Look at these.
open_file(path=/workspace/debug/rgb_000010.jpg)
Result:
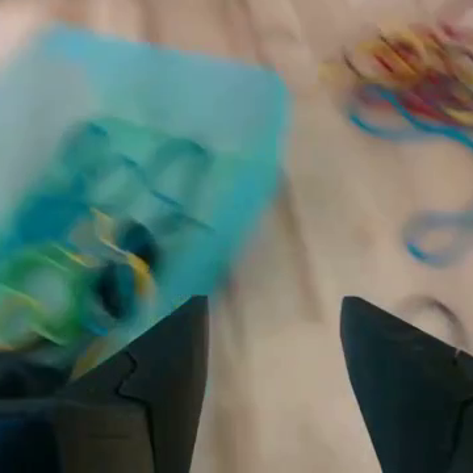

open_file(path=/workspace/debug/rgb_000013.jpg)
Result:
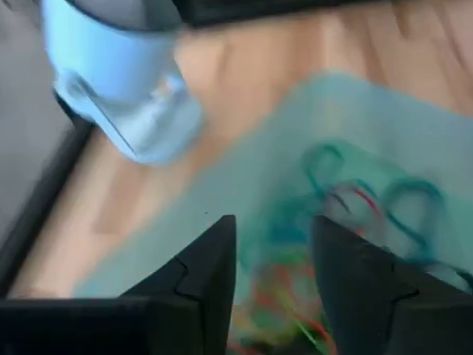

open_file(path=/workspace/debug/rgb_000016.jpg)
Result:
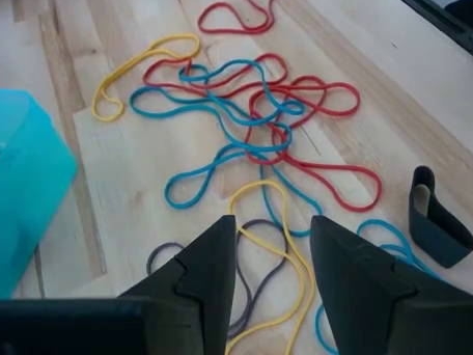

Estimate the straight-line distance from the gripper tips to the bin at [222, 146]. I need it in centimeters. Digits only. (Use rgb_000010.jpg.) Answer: 19.4
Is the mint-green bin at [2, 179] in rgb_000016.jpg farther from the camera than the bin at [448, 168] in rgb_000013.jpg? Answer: nope
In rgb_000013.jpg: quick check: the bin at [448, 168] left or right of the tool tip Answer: right
